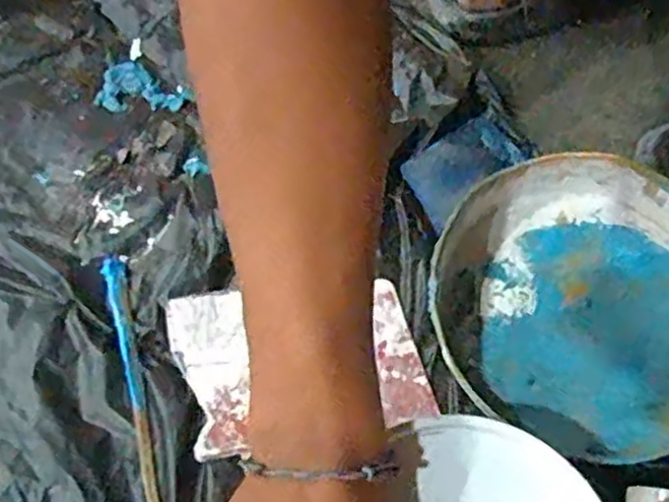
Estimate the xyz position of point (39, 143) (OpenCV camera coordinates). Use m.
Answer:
(-0.226, -0.082, 0.550)

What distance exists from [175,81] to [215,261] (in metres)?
0.166

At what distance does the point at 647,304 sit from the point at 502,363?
11.2 cm

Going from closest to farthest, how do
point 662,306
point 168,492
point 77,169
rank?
1. point 168,492
2. point 662,306
3. point 77,169

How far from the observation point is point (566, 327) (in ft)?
1.583

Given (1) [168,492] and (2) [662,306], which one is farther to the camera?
(2) [662,306]

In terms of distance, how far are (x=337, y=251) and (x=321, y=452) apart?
79 millimetres

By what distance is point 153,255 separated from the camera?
0.503 m

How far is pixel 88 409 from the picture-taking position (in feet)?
1.513

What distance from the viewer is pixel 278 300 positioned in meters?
0.276

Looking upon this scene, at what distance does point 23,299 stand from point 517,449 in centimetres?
34.7

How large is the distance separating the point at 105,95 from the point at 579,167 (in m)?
0.365

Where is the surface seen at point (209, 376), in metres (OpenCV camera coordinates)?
(-0.081, 0.082, 0.464)

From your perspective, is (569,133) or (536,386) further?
(569,133)

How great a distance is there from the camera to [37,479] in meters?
0.439

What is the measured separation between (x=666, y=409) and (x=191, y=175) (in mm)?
367

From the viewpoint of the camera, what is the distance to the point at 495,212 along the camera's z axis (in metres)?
0.508

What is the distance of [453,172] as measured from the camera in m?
0.517

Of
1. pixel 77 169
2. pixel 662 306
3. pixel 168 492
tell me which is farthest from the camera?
pixel 77 169

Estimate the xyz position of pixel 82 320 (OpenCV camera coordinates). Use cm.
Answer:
(-17.0, 4.7, 48.5)

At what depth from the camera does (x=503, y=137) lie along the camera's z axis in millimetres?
527

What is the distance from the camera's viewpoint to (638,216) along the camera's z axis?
51.0cm

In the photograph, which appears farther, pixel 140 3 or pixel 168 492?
pixel 140 3
